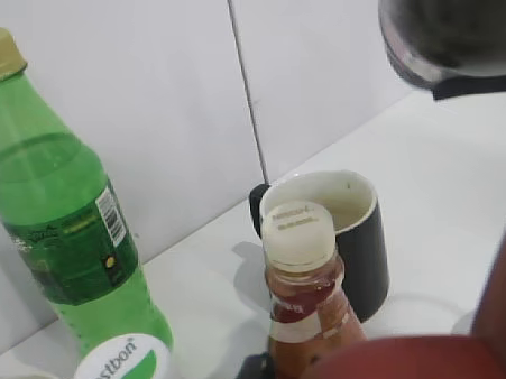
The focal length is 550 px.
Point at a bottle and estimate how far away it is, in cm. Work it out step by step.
Pixel: (49, 191)
Edge pixels: (3, 225), (102, 169)
Apparent span = √((102 − 3)² + (225 − 169)²) = 114 px
Real span ≈ 5.7 cm
Depth = focal length × real span ÷ apparent span = 550 × 5.7 ÷ 114 = 27.5 cm
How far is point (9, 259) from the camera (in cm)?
40.3
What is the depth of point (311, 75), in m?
0.53
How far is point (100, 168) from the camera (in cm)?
30.1
